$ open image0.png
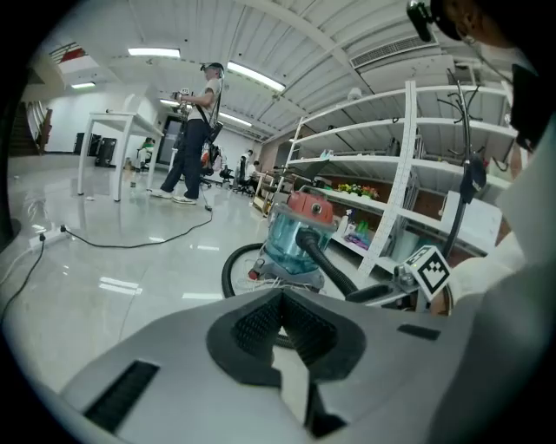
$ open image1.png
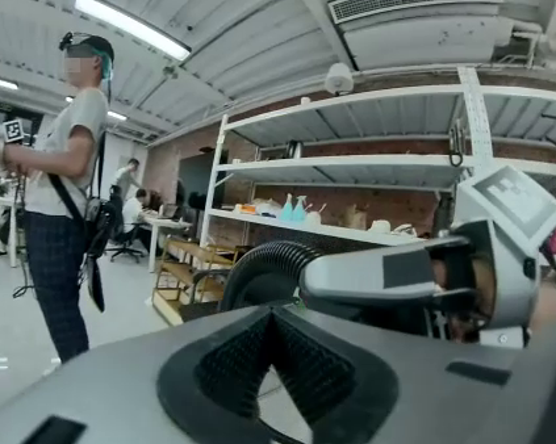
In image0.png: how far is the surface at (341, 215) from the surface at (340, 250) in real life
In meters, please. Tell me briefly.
Best guess: 0.69m.
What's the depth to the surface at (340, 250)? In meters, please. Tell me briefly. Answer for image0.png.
1.47m from the camera.
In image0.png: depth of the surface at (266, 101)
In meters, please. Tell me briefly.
The depth is 3.07m.
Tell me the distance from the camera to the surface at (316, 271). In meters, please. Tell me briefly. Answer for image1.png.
The camera is 0.12m from the surface at (316, 271).
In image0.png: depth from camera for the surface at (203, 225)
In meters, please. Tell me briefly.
The camera is 0.98m from the surface at (203, 225).
